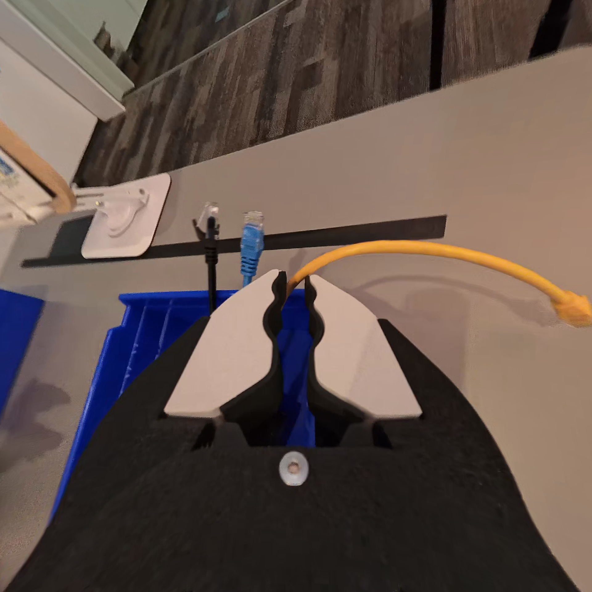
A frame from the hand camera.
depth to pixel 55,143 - 2.498 metres
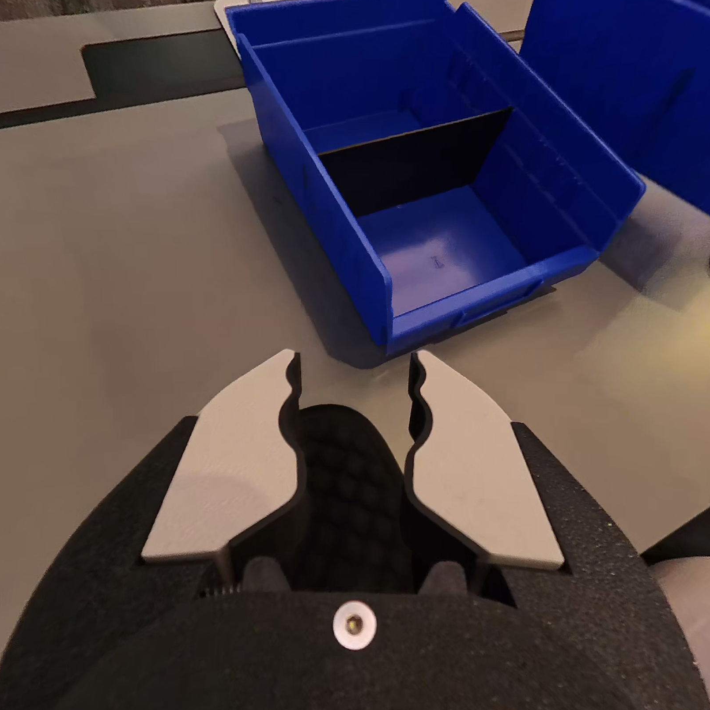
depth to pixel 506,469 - 0.078 metres
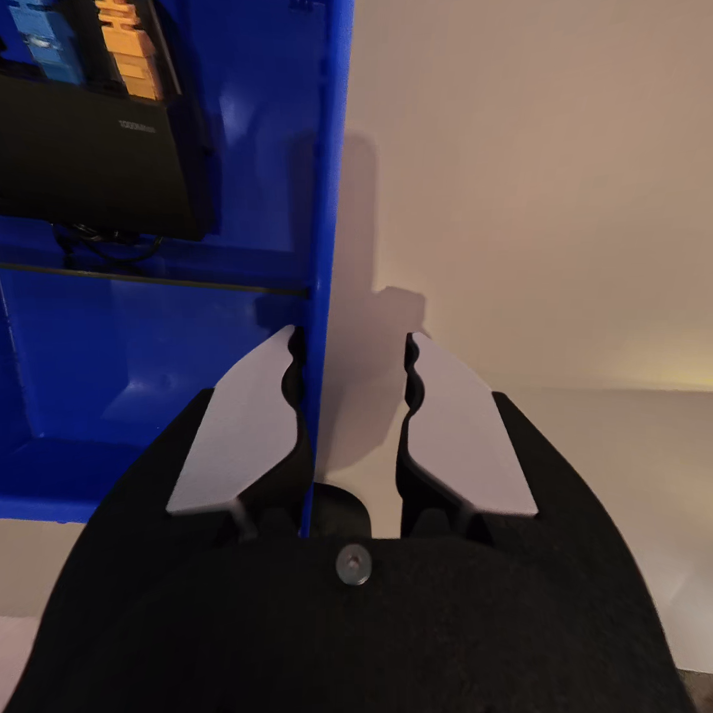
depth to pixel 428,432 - 0.078 metres
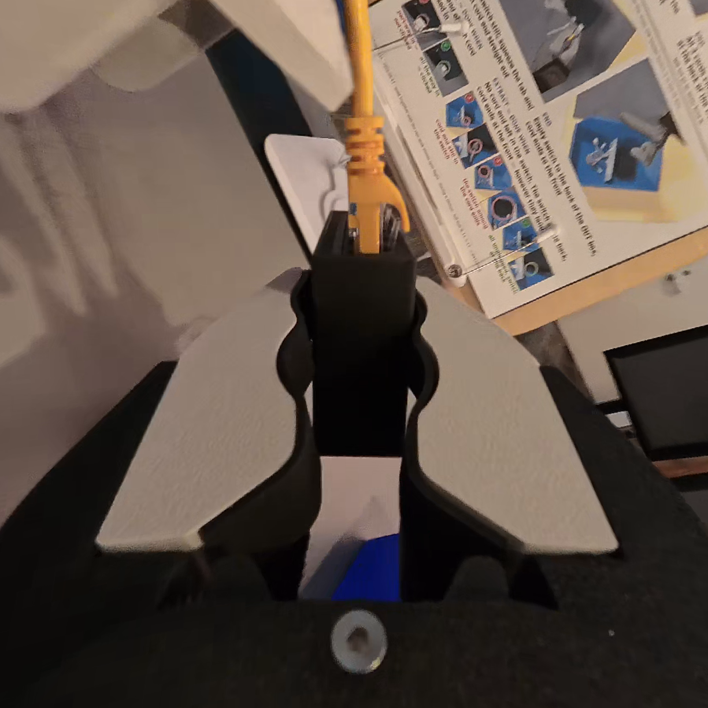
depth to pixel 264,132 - 0.478 metres
